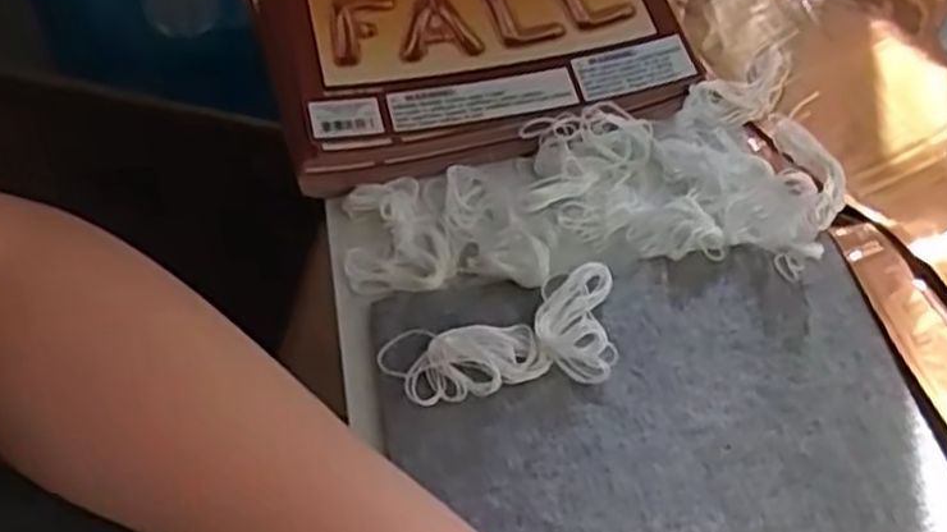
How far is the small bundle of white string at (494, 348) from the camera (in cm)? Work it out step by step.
Opposite edges: (380, 371), (613, 283)
Real span ≈ 10.2 cm
Span in the image = √((613 - 380)² + (371 - 283)²) = 249 px
Focal length ≈ 910 px
Depth = focal length × real span / span in the image = 910 × 10.2 / 249 = 37.3 cm
